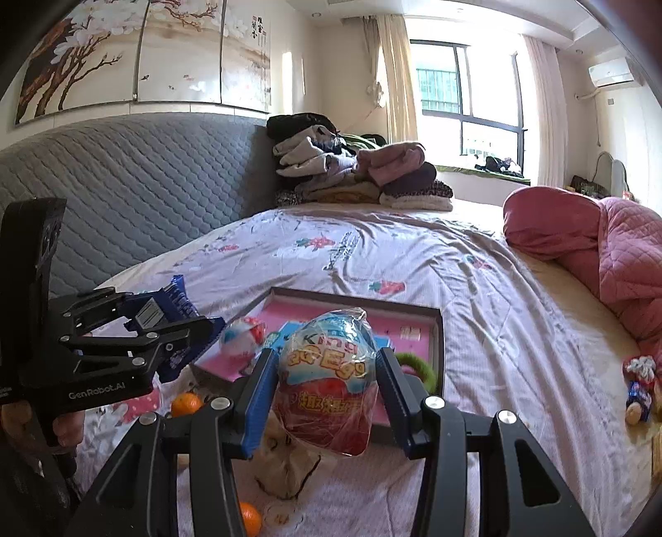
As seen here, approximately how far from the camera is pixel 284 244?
2.358 ft

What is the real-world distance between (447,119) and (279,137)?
2.58 metres

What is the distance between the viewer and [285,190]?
1.42 meters

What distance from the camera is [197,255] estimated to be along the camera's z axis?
0.69 meters

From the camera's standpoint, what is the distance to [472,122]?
2.43m

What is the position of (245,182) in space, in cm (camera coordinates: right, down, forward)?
(-42.7, -54.7, 117.7)

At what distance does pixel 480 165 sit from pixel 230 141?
2.73 metres

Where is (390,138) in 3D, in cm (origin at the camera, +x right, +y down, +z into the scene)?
(65.2, -159.3, 229.1)

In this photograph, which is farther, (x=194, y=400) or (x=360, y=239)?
(x=360, y=239)

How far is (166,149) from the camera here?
72.4cm

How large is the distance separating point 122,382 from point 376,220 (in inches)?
35.20

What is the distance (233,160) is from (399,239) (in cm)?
92.6

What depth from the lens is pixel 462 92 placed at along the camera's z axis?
225.1cm

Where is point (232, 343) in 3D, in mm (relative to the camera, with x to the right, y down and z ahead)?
(-122, 69, 302)

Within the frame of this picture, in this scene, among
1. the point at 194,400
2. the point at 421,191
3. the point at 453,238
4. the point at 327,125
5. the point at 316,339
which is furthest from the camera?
the point at 327,125

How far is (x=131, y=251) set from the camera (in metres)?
0.65

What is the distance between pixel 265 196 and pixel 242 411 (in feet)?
4.62

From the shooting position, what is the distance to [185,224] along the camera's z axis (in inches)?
34.02

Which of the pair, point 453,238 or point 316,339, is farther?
point 453,238

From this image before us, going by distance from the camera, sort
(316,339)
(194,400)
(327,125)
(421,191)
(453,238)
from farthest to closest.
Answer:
1. (327,125)
2. (421,191)
3. (453,238)
4. (194,400)
5. (316,339)

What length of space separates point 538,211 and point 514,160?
2.99 meters

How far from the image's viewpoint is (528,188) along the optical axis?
60.9 centimetres

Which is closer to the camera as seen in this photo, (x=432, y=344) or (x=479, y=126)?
(x=432, y=344)
